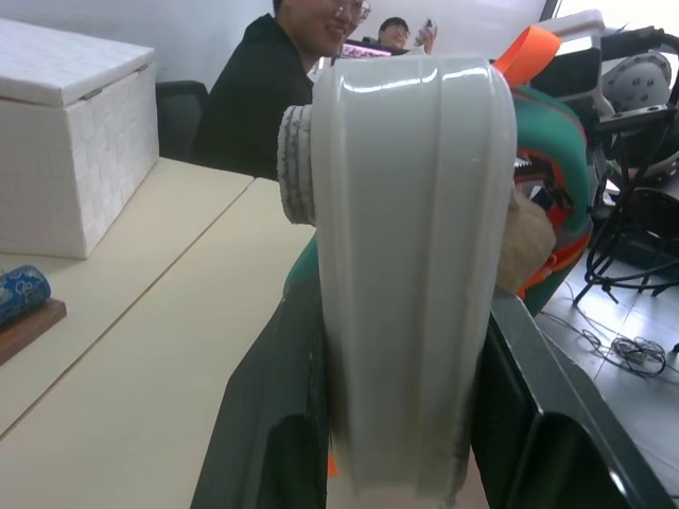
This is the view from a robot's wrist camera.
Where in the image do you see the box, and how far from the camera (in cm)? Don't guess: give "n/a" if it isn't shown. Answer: (96, 154), 45.1 cm
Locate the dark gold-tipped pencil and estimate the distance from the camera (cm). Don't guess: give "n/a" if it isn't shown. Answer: n/a
